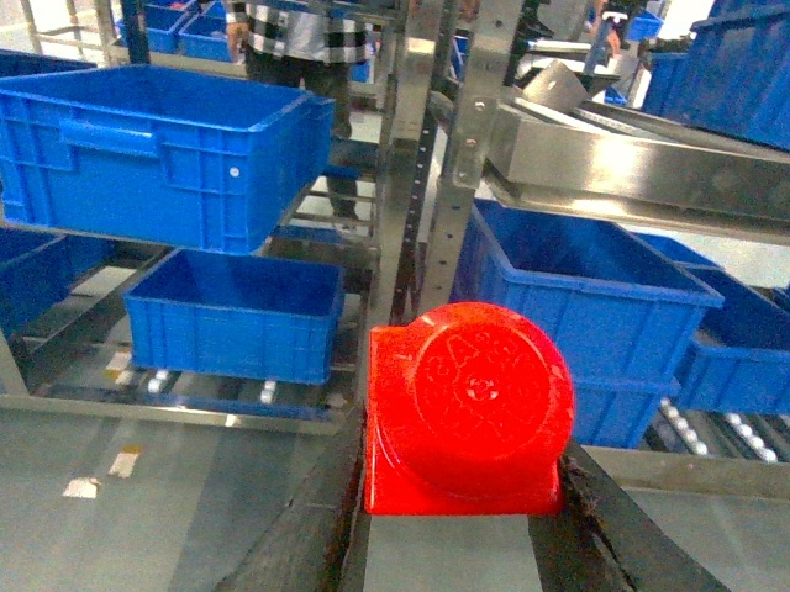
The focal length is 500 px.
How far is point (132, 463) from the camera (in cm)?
116.8
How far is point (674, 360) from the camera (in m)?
0.824
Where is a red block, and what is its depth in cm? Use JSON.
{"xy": [470, 413], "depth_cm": 6.7}
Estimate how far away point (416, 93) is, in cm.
63.2
